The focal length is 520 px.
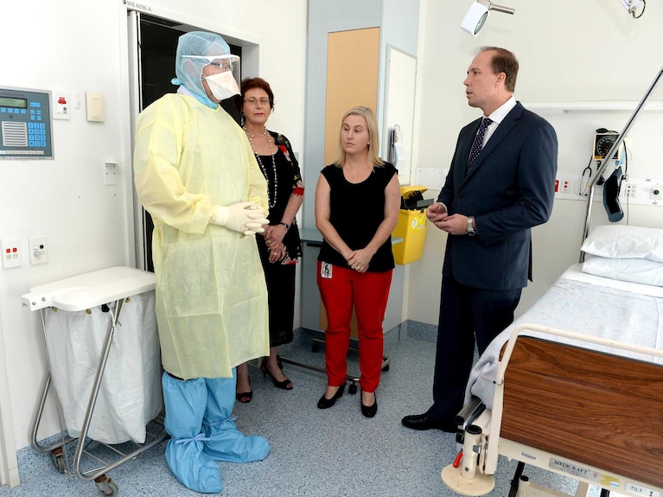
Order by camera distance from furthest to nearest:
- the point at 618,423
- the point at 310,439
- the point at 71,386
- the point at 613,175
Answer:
the point at 613,175, the point at 310,439, the point at 71,386, the point at 618,423

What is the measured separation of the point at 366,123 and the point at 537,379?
1548 mm

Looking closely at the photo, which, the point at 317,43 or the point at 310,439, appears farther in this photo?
the point at 317,43

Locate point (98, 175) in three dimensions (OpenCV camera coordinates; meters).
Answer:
(-0.99, -0.31, 2.21)

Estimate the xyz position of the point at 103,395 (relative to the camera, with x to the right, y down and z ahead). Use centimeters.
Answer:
(-89, 57, 202)

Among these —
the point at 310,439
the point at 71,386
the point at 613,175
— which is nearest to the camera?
the point at 71,386

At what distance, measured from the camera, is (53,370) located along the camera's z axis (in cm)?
202

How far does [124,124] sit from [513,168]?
166 cm

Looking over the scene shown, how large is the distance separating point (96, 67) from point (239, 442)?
1.69 metres

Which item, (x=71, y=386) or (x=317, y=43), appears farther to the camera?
(x=317, y=43)

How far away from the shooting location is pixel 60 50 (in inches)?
79.4

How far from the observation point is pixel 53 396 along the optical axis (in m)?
2.14

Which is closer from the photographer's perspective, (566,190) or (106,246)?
(106,246)

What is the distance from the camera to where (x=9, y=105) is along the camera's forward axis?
6.16 feet

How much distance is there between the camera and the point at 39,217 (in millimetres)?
2019

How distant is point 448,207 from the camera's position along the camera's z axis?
8.11ft

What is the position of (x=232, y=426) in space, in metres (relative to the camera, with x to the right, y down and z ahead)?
(-0.44, 0.78, 2.28)

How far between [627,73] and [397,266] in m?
1.77

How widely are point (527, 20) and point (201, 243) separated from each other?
2.50 meters

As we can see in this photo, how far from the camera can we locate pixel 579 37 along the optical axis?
3.07 meters

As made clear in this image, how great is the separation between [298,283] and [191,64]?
178 centimetres

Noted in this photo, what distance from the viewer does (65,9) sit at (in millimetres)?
2014

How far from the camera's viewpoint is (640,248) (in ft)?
8.67
